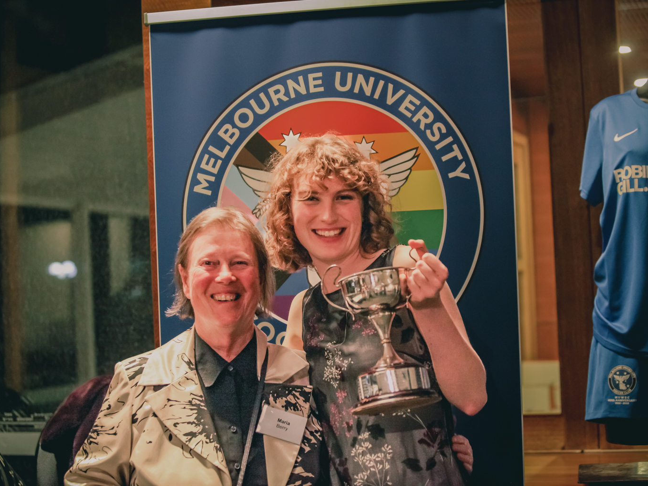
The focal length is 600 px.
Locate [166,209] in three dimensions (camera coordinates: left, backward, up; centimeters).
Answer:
(62, -237, 13)

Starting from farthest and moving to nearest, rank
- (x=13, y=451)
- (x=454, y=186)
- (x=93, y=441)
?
(x=13, y=451), (x=454, y=186), (x=93, y=441)

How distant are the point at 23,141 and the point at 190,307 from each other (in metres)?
2.12

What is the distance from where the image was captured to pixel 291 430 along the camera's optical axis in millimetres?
1862

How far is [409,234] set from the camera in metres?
2.26

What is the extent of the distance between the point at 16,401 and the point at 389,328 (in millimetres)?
2705

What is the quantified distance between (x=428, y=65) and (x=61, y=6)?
2.44 meters

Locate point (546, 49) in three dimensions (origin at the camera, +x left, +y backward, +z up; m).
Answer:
(-1.15, -3.13, 1.00)

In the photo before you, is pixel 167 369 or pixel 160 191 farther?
pixel 160 191

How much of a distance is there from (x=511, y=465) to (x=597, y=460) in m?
0.97

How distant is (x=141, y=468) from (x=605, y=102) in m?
2.12

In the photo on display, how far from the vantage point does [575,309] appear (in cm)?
302

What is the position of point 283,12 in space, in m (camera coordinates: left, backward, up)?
(0.16, -2.36, 0.90)

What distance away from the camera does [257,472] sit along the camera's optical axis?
1.82 m

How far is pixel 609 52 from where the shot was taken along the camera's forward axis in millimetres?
3047

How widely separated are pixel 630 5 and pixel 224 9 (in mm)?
2077

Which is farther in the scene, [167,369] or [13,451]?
[13,451]

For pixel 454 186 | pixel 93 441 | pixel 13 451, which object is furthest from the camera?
pixel 13 451

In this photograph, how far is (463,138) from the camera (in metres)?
2.24

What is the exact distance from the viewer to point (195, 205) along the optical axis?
2.35m

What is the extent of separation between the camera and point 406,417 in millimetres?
1953

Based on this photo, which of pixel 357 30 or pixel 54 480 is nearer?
pixel 54 480

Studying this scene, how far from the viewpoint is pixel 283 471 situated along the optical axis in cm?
181
